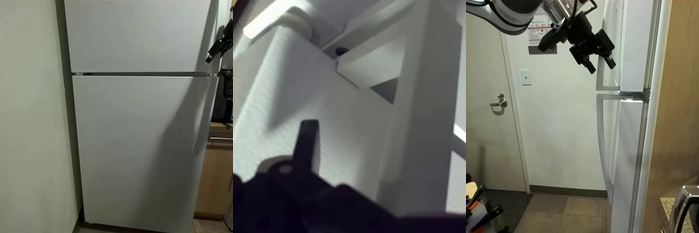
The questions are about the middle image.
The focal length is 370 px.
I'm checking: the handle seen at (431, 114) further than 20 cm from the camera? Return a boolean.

false

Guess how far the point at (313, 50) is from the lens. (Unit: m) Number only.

0.204

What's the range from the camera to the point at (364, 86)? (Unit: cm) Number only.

21.6

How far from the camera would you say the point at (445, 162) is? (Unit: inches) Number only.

5.5

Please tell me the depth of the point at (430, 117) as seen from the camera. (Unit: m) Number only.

0.142

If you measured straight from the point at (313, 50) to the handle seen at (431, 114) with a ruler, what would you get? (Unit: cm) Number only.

8.8

